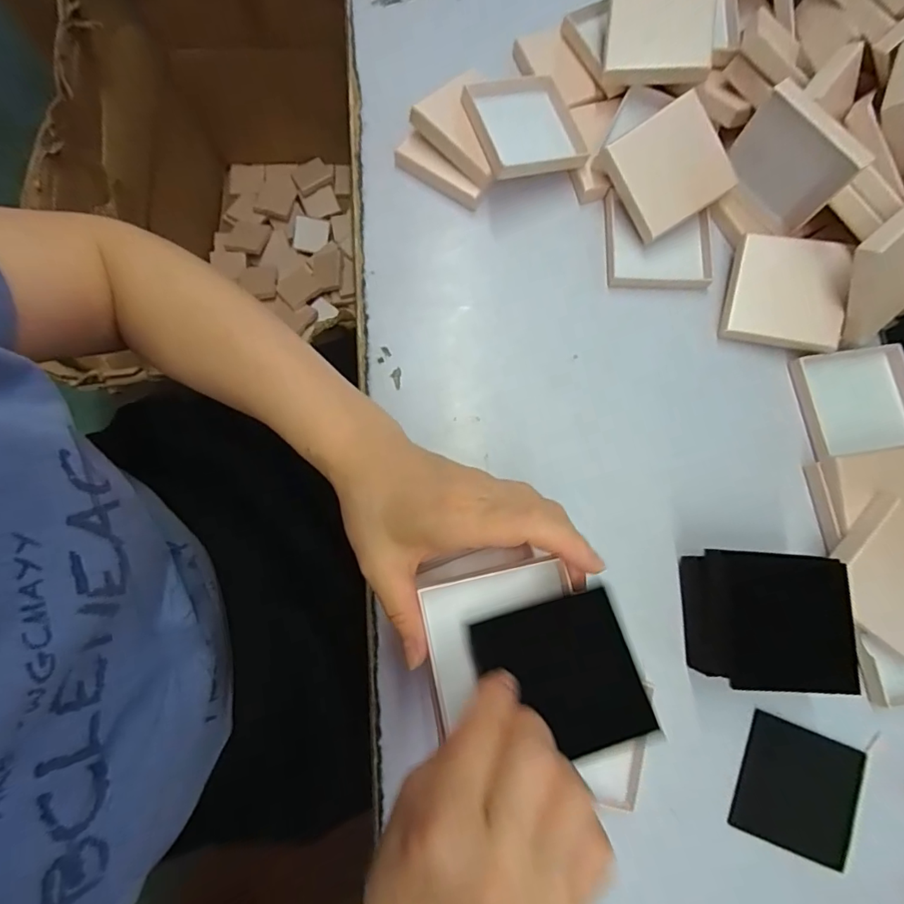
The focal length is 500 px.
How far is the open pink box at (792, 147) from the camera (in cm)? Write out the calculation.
Edge pixels: (832, 118), (746, 210)
True span: about 8.6 cm
Apparent span = sqrt((832 - 746)^2 + (210 - 118)^2) = 126 px
Depth = focal length * true span / apparent span = 500 * 8.6 / 126 = 34.1 cm
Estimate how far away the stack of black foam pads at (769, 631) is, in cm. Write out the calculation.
Edge pixels: (682, 624), (854, 625)
True span: about 10.5 cm
Apparent span = sqrt((854 - 682)^2 + (625 - 624)^2) = 172 px
Depth = focal length * true span / apparent span = 500 * 10.5 / 172 = 30.5 cm
